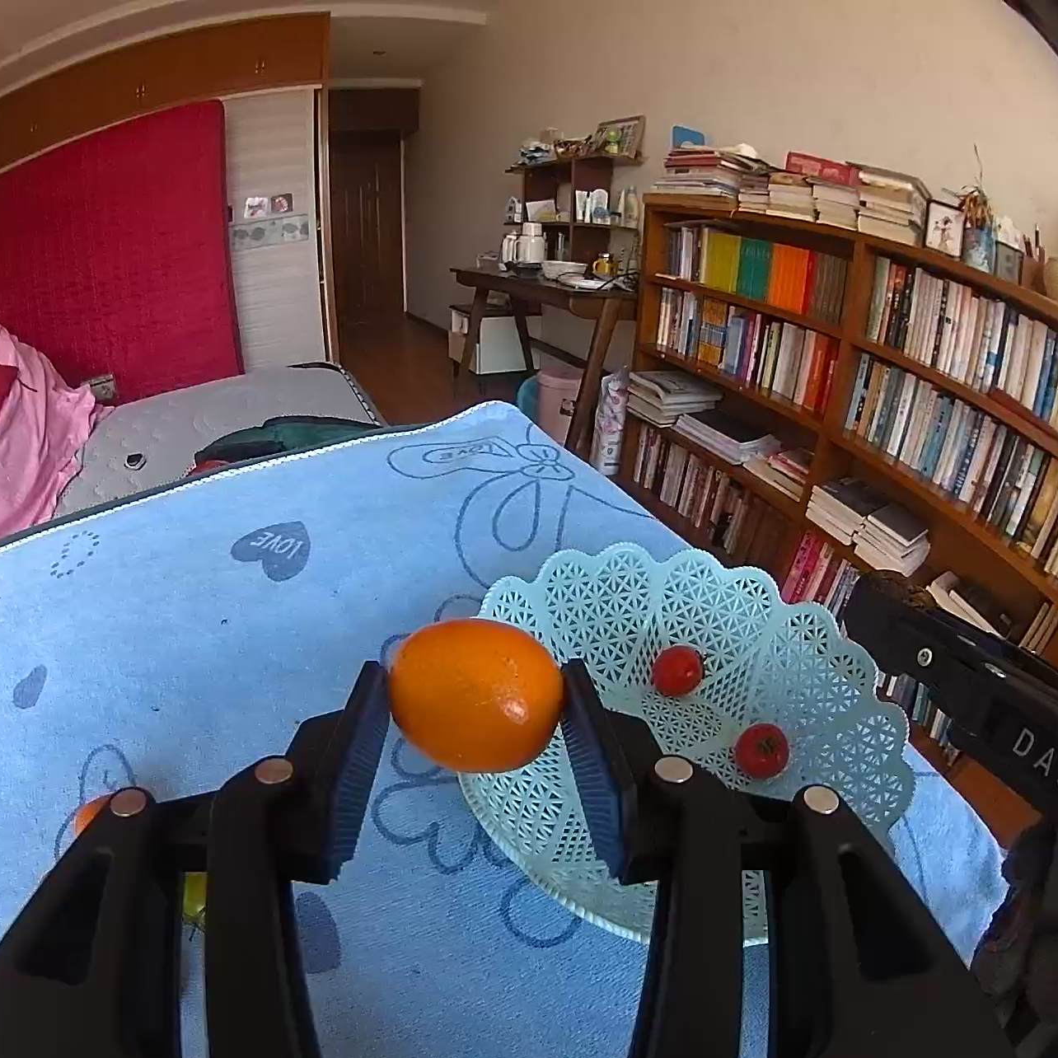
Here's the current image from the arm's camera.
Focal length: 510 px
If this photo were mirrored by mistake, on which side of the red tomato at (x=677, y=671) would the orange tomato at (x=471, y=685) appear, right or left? right
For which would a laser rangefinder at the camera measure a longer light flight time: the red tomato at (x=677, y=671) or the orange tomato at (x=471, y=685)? the red tomato
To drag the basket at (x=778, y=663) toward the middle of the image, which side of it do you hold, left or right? left
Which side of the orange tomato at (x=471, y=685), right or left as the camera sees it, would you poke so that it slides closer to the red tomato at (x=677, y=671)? left
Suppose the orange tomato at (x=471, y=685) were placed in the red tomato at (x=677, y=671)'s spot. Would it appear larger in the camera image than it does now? no
